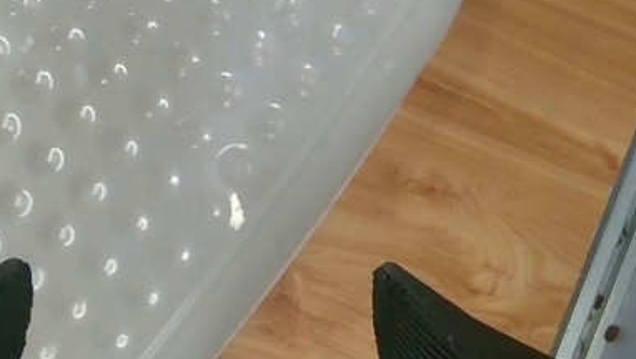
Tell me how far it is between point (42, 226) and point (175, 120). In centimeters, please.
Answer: approximately 5.8 centimeters
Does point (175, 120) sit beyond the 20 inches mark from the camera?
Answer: no
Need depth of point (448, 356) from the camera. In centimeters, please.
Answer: approximately 10.0 centimeters
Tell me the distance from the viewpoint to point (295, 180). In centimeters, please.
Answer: approximately 23.9 centimeters
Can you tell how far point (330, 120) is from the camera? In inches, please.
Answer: approximately 9.5 inches
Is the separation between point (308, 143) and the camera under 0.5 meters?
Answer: yes
